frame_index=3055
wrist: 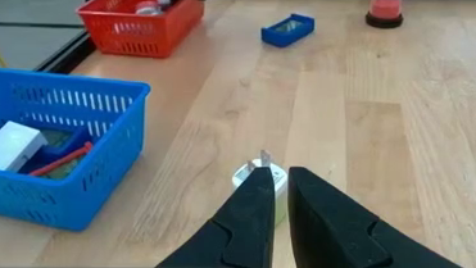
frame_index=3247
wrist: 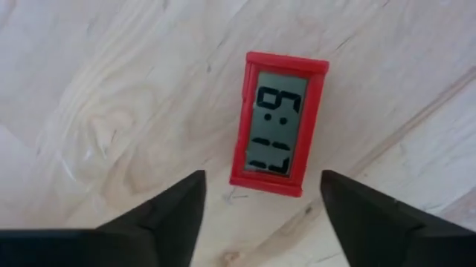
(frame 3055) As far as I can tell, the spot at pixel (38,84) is 0.337 metres from the camera.
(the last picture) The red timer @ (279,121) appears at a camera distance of 0.103 metres.
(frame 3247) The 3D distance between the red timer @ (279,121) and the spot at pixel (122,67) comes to 0.090 metres.
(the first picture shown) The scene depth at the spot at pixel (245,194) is 0.088 metres.
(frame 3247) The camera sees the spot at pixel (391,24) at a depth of 0.103 metres.
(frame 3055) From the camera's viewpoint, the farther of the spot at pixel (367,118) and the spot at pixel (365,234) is the spot at pixel (367,118).
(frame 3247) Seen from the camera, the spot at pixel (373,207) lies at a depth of 0.070 metres.
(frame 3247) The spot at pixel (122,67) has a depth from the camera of 0.129 metres.
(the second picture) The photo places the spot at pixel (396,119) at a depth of 0.112 metres.
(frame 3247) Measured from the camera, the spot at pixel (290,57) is 0.096 metres away.
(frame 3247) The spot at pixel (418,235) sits 0.055 metres from the camera.
